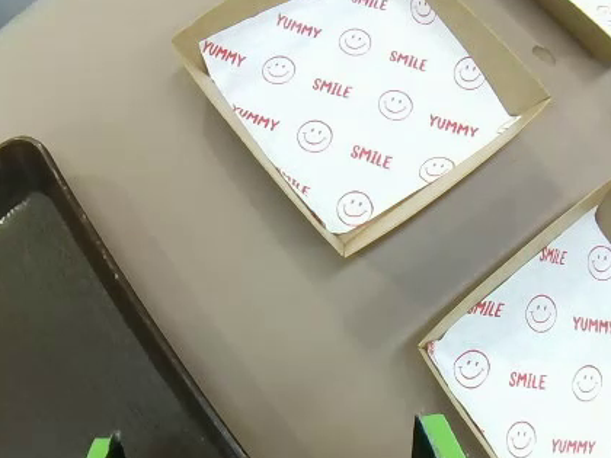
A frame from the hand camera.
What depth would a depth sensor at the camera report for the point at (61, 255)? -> 25.5 cm
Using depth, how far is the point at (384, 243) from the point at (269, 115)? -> 8.8 cm
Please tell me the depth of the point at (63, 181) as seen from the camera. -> 23.5 cm
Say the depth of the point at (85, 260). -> 25.3 cm
